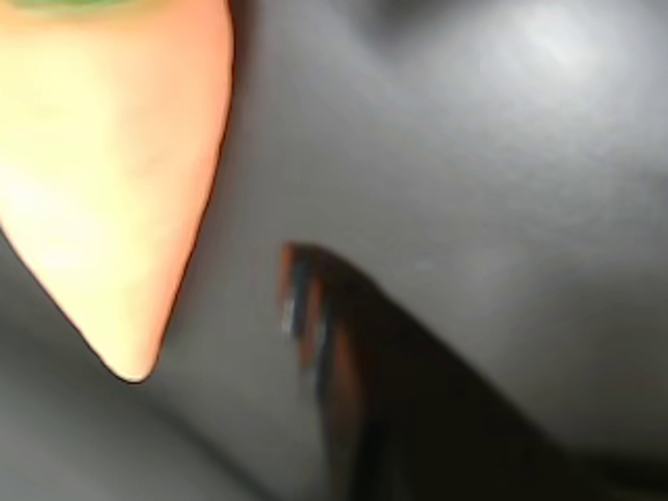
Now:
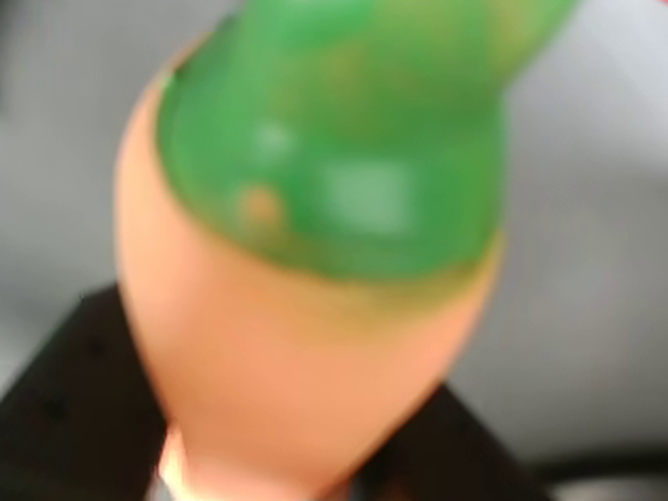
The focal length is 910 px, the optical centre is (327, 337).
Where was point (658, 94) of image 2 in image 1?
[511, 68]
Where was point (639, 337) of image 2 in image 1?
[512, 326]
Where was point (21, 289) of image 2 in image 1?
out of view
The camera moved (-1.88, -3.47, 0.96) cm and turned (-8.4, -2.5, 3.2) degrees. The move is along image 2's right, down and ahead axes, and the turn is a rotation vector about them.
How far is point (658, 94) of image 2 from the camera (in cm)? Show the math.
Match in image 1: (511, 68)
Lens distortion: too large to triangulate
Depth by eye ≈ 14.2 cm
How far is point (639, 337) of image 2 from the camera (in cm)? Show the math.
Match in image 1: (512, 326)
Lens distortion: too large to triangulate
Depth by eye ≈ 19.0 cm
